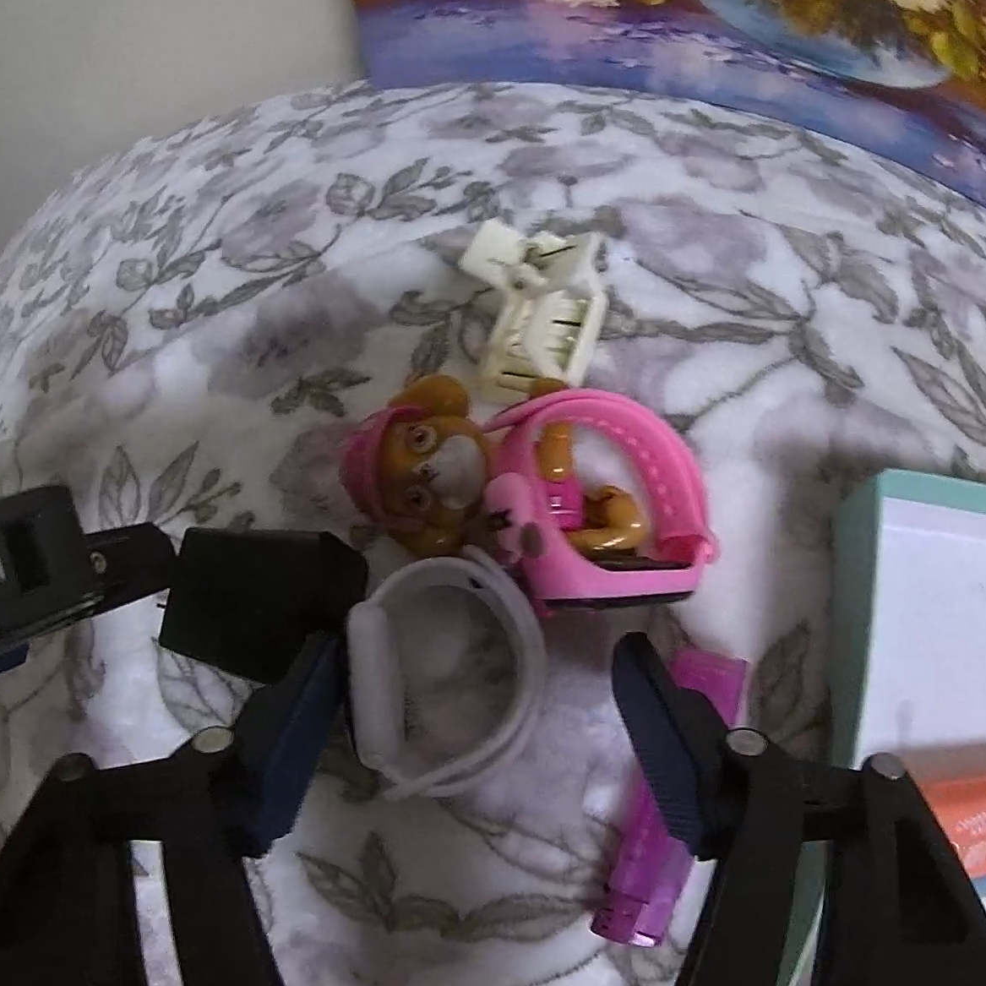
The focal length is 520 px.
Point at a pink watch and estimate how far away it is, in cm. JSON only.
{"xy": [528, 517], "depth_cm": 10.2}
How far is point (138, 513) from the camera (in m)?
0.18
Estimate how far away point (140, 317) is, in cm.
22.8
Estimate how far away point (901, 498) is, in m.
0.11
